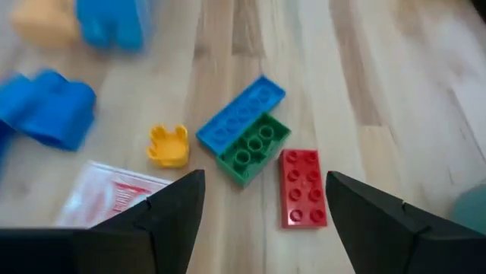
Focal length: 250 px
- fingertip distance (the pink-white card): 13.8 centimetres
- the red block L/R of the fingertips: right
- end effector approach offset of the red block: 7.9 centimetres
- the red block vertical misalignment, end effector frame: down: 5.3 centimetres
